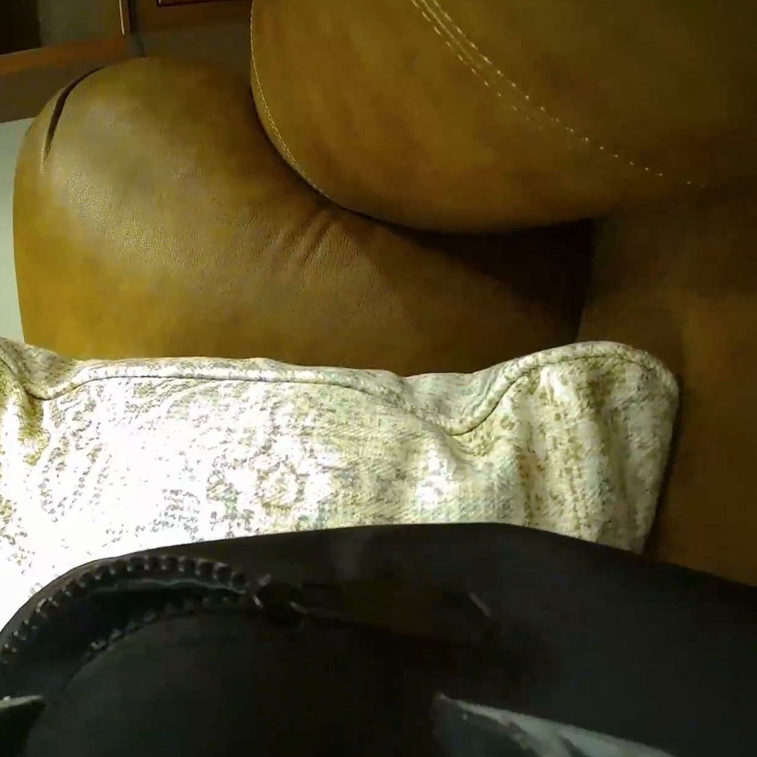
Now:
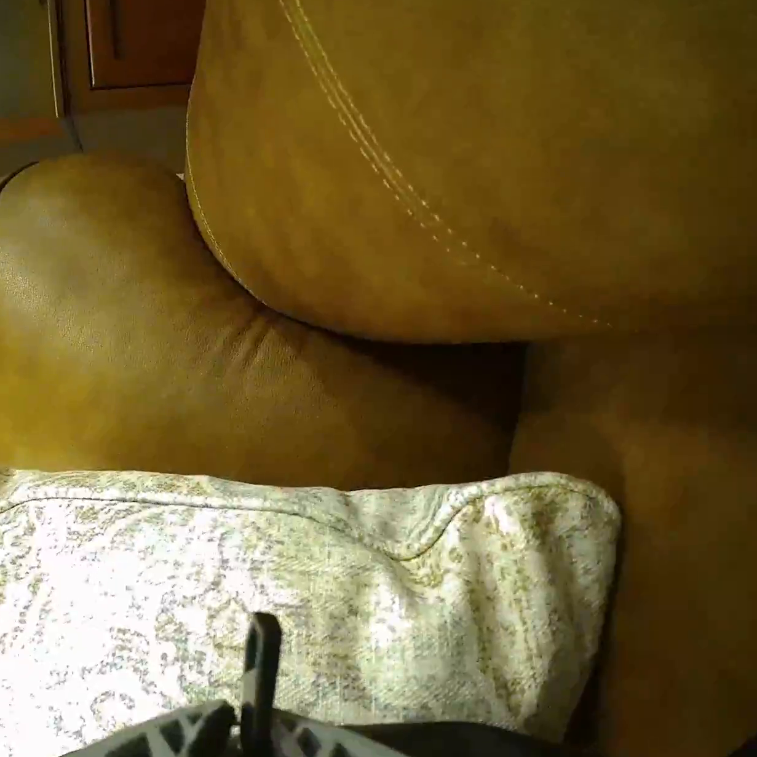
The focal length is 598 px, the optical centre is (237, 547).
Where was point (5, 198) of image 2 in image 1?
[70, 103]
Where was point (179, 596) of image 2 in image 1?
[230, 459]
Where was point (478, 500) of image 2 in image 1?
[533, 371]
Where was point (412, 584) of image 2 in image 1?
[462, 453]
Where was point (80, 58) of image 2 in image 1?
out of view
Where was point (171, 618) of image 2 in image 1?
[221, 480]
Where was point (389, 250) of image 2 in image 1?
[444, 106]
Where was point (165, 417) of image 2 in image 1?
[225, 312]
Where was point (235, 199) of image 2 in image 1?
[297, 81]
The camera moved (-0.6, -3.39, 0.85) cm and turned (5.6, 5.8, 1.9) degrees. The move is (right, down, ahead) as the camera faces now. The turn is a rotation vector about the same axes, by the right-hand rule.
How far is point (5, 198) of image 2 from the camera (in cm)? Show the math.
Same point in image 1: (70, 103)
Lens distortion: too large to triangulate
Depth by eye ≈ 49.5 cm
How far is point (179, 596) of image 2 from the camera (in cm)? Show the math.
Same point in image 1: (230, 459)
Lens distortion: small
Without the rotation = (230, 459) rotated by (-5.6, -5.8, -1.9) degrees = (168, 519)
Parallax in y = 519 - 596 = -77 px
Pixels from centre = 519 - 547 = -28 px
Depth = (focal length · move down - pixels from centre · move ahead) / parallax = (598 · (-3.39) - (-28) · 0.85) / (-77) = (-2027.22 - (-23.8)) / (-77) = -2003.42 / (-77) = 26.0 cm
